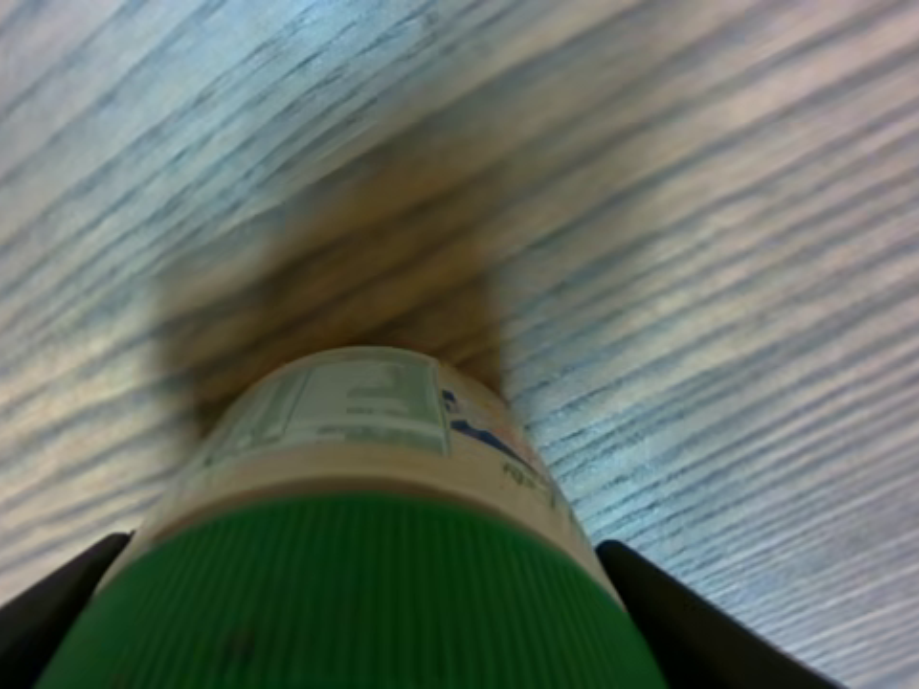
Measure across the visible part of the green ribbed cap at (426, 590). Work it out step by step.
Physical size: about 5.4 cm
Edge pixels: (102, 590), (602, 590)
Size in pixels = 602 - 102 = 500 px
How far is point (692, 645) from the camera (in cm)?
6.4
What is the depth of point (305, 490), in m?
0.069
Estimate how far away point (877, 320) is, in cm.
11.7
